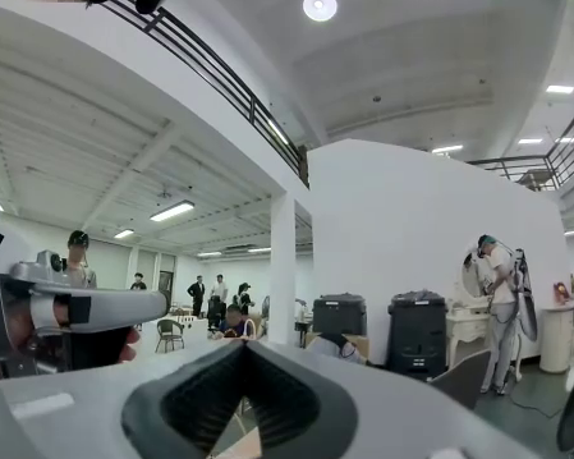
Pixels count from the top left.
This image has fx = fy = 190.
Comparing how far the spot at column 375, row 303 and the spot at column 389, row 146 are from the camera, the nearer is the spot at column 375, row 303.
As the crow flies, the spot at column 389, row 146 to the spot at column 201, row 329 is five hundred forty-six centimetres.
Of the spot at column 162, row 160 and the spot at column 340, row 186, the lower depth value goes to the spot at column 162, row 160.
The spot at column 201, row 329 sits four hundred six centimetres from the camera.
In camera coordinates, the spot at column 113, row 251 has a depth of three hundred eighty-four centimetres.
